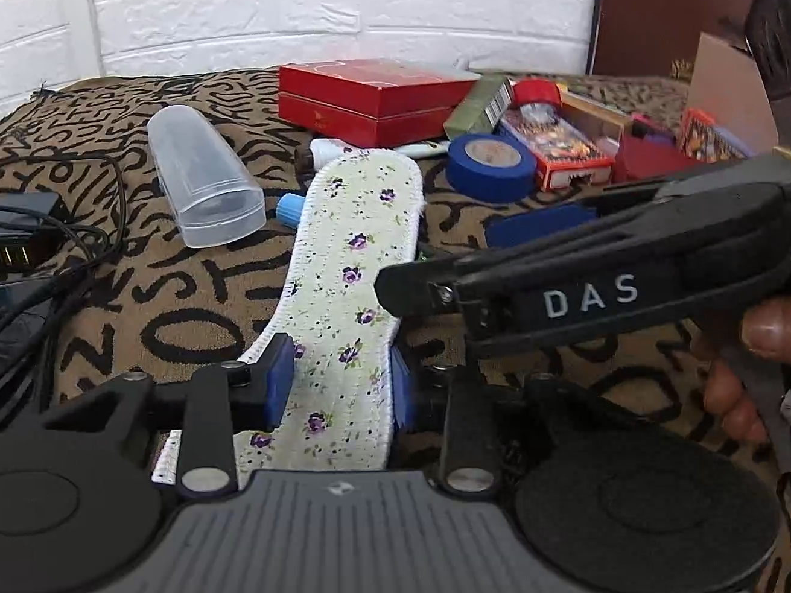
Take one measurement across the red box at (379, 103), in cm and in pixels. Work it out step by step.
Actual span ≈ 11.3 cm
Endpoints: (279, 103), (459, 103)
Span in pixels = 459 − 279 = 180 px
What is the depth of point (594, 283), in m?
0.07
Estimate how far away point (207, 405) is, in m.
0.08
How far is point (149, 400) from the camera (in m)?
0.08
